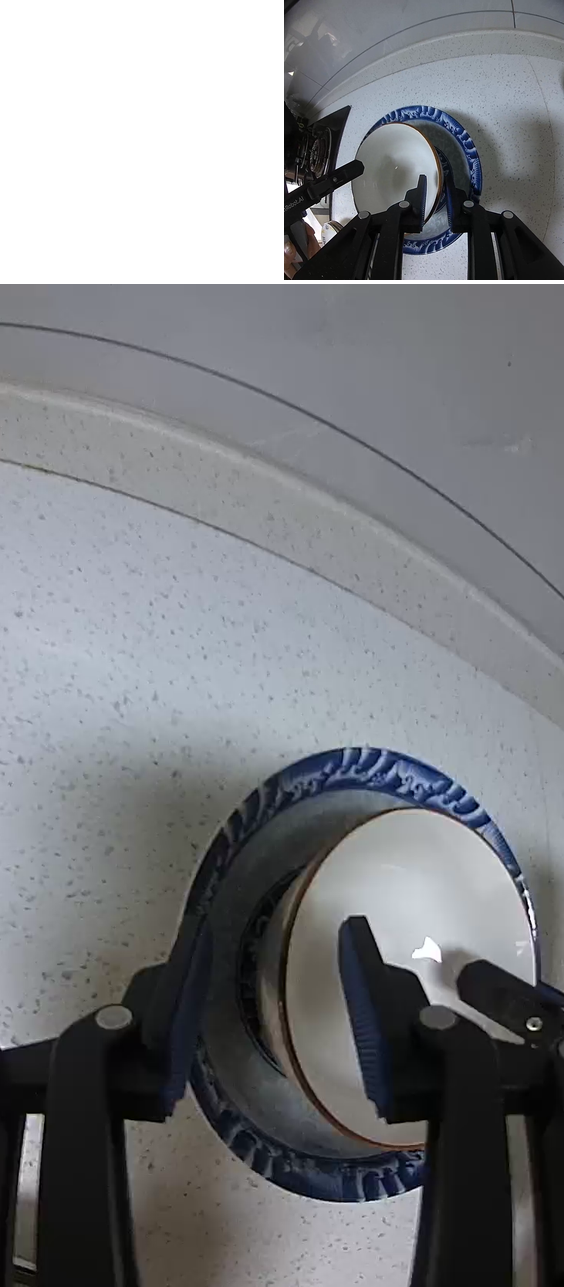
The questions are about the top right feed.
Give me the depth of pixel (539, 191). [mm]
Approx. 106 mm.
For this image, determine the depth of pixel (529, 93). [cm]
Approx. 14.6 cm.
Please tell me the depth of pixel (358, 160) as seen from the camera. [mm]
Approx. 171 mm.
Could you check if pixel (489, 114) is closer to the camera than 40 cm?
Yes.
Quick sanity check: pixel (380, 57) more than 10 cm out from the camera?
Yes.
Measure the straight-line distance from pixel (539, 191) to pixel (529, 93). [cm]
Approx. 14.4 cm.
